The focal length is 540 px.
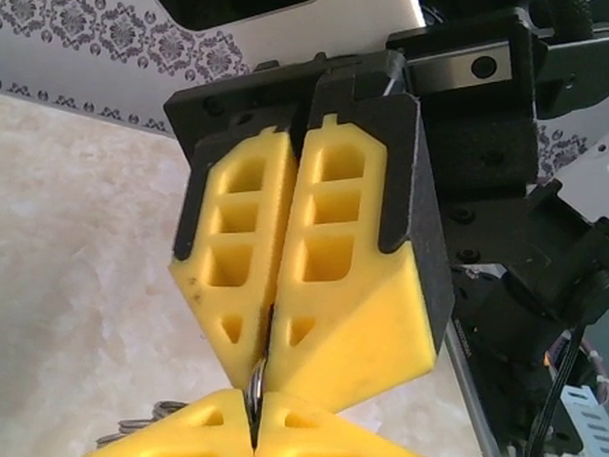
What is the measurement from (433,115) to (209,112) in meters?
0.063

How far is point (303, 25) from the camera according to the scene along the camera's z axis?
0.148 m

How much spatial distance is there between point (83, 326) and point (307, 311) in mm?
305

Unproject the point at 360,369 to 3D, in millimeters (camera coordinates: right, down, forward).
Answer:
(11, 27, 106)

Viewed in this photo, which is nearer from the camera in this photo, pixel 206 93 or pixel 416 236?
pixel 416 236

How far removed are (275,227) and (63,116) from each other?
21.07 inches

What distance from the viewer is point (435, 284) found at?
0.121m

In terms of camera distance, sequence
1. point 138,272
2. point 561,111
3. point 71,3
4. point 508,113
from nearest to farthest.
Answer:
point 508,113 < point 561,111 < point 138,272 < point 71,3

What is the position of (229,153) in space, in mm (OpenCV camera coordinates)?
(-19, -18, 131)

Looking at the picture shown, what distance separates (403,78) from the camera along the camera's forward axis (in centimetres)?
13.5

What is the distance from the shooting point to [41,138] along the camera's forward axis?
0.522 metres

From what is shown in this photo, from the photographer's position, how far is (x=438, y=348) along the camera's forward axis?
0.393 ft

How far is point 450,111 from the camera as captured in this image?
148 mm

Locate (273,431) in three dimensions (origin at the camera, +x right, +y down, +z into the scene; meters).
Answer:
(-0.005, 0.029, 0.077)

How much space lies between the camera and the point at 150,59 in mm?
641

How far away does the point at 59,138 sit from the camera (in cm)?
53.3

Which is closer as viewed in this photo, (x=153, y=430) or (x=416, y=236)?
(x=153, y=430)

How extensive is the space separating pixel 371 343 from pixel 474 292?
0.449 metres

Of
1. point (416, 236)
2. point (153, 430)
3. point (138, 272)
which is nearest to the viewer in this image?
point (153, 430)

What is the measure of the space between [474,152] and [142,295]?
313 mm

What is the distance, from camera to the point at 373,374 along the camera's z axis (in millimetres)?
108

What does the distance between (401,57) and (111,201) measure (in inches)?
15.60

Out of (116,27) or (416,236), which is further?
(116,27)
